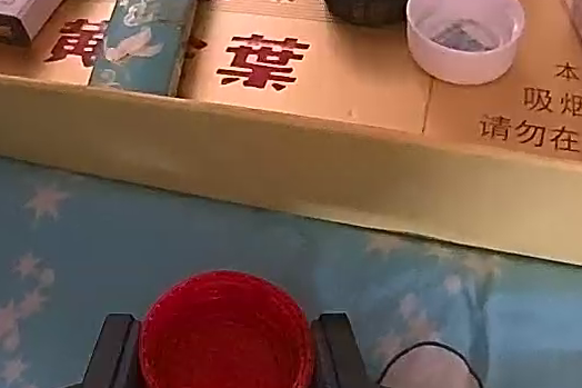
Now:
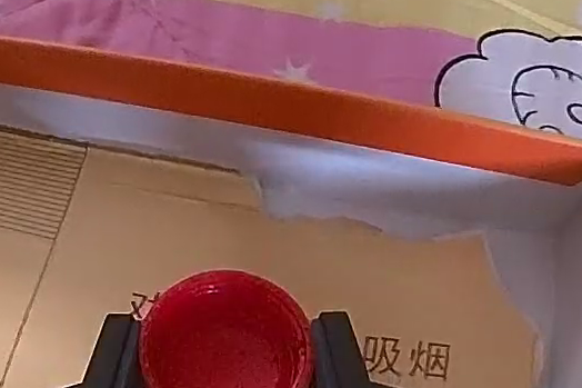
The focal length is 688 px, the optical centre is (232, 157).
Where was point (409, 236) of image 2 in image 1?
out of view
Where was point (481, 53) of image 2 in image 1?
out of view
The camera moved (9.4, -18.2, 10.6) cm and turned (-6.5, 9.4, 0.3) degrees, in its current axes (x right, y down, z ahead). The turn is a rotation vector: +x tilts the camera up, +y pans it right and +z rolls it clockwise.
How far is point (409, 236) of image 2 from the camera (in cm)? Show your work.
Same point in image 1: out of view, so can't triangulate
Depth by eye ≈ 13.7 cm
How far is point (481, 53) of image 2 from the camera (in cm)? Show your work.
Same point in image 1: out of view, so can't triangulate
Depth by eye ≈ 17.4 cm
